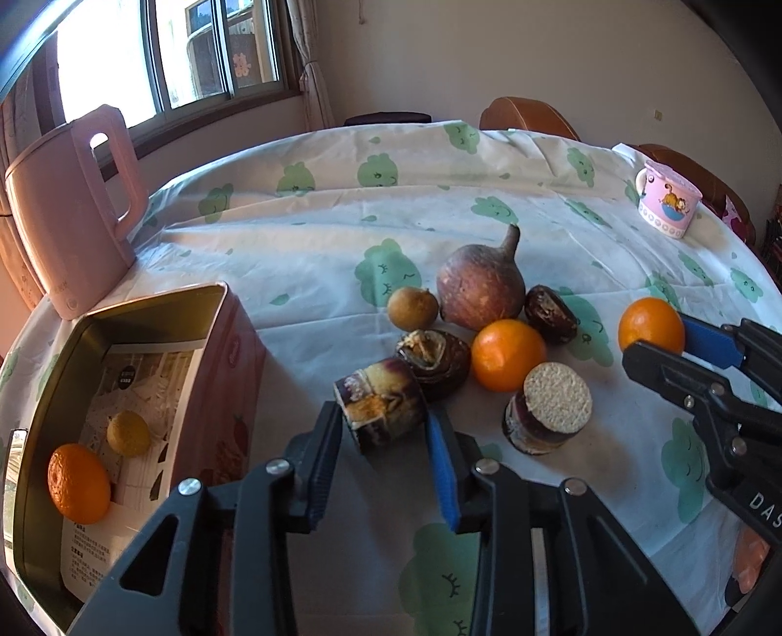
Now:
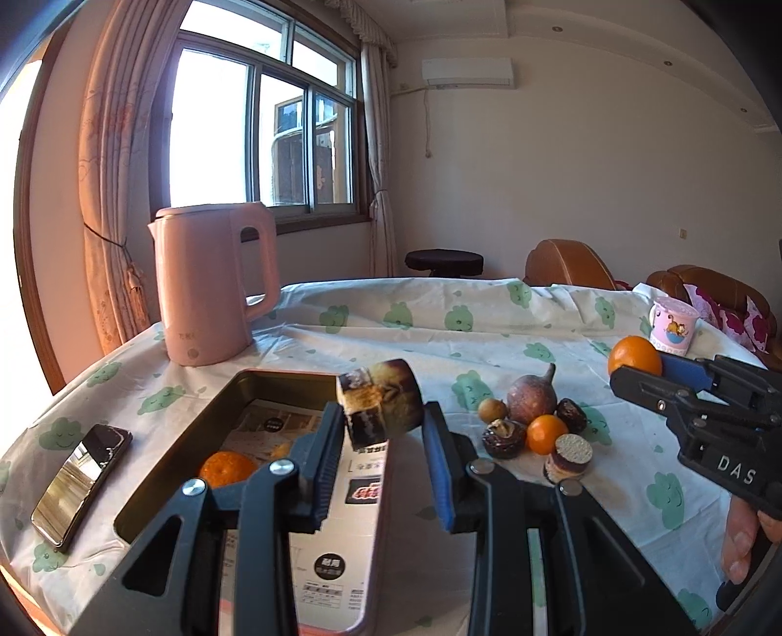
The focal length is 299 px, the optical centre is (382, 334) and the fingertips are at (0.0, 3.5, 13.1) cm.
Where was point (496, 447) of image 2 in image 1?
[416, 381]
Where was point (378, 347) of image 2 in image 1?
[262, 227]
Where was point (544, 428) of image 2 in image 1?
[503, 347]
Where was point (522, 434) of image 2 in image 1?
[462, 359]
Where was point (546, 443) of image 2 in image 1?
[507, 377]
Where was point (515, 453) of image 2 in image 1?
[452, 388]
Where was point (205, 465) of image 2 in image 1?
[48, 469]
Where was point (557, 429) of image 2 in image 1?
[527, 351]
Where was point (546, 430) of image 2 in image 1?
[506, 352]
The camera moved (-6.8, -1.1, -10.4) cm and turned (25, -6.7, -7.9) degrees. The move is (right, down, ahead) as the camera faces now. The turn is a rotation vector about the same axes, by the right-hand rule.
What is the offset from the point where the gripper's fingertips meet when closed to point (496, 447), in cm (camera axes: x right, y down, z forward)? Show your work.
Same point in image 1: (416, 381)
Lens distortion: too large to triangulate
Depth ≈ 20.7 cm
Right of the camera ≈ 8.8 cm
Down from the camera ≈ 8.7 cm
Offset = (right, down, depth) − fingertips = (8.8, 8.7, 20.7) − (0.0, 3.5, 13.1) = (8.8, 5.2, 7.6) cm
Between the fingers? no
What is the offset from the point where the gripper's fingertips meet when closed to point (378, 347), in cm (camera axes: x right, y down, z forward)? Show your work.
Same point in image 1: (262, 227)
Lens distortion: too large to triangulate
Depth ≈ 37.8 cm
Right of the camera = (x − centre x) × depth ÷ focal length = (378 − 382) × 37.8 ÷ 299 = -0.5 cm
Down from the camera = (y − centre y) × depth ÷ focal length = (347 − 334) × 37.8 ÷ 299 = 1.6 cm
Offset = (right, down, depth) − fingertips = (-0.5, 1.6, 37.8) − (0.0, 3.5, 13.1) = (-0.5, -1.9, 24.7) cm
Between the fingers? no
